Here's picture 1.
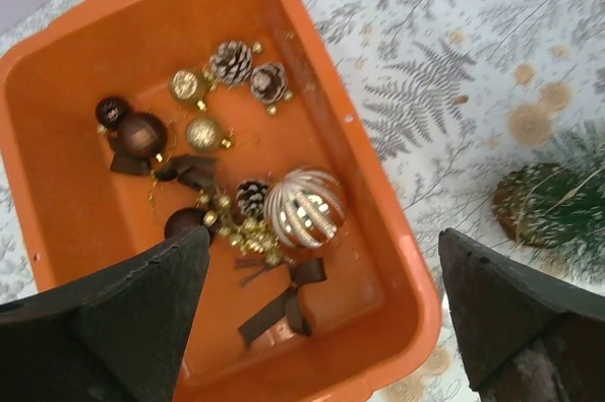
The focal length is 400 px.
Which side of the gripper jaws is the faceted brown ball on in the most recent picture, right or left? left
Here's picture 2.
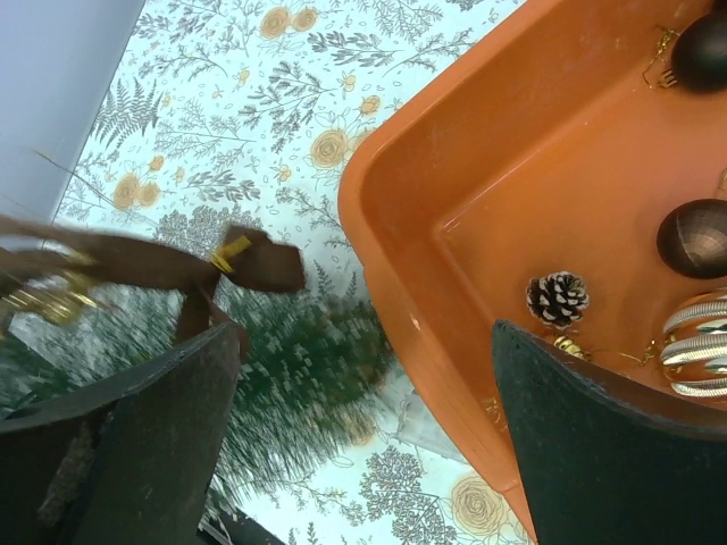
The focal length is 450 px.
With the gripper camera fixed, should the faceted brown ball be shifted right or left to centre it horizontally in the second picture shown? left
